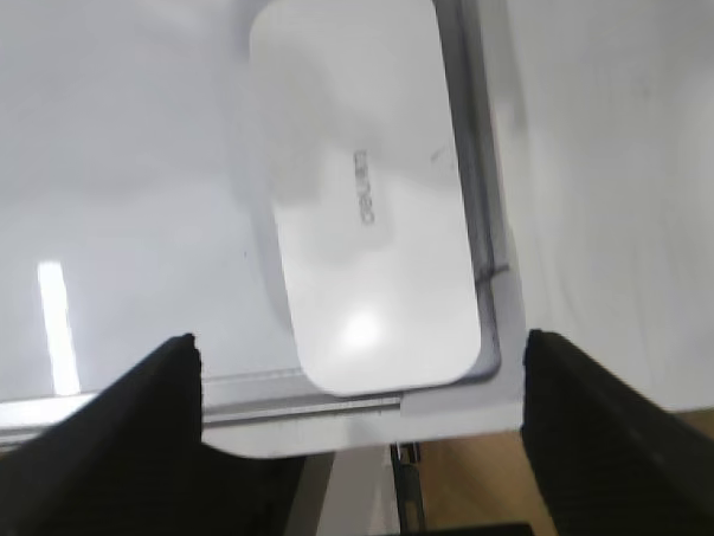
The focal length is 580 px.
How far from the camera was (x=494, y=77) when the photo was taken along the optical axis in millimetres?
211

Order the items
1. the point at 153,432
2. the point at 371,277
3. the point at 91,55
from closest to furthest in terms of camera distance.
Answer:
the point at 153,432 → the point at 371,277 → the point at 91,55

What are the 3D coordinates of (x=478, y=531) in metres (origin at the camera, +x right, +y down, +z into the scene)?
(0.053, 0.114, 0.255)

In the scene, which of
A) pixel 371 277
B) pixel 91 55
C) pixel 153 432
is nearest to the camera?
pixel 153 432

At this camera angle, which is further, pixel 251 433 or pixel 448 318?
pixel 251 433

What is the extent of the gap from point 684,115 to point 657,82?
0.61 inches

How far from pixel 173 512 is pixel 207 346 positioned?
0.127 metres

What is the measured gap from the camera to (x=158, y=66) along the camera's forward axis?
0.707 feet

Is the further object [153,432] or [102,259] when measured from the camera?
[102,259]

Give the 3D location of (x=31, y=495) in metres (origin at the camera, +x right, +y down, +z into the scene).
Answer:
(-0.037, 0.026, 0.068)

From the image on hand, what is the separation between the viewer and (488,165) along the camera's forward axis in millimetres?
208

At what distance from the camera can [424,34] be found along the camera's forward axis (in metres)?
0.178

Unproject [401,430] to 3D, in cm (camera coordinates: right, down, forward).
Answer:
(1.7, 6.2, 22.5)

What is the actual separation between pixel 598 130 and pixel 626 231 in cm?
3.8

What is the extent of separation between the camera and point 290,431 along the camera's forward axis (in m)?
0.227

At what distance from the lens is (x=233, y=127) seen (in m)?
0.215

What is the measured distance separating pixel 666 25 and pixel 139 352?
0.228m

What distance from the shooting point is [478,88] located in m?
0.207

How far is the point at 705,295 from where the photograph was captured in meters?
0.214

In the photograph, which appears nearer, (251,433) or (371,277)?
(371,277)

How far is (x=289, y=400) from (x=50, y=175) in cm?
12.5

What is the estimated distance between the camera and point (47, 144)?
0.222 meters

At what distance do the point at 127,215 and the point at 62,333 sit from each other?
0.172 ft
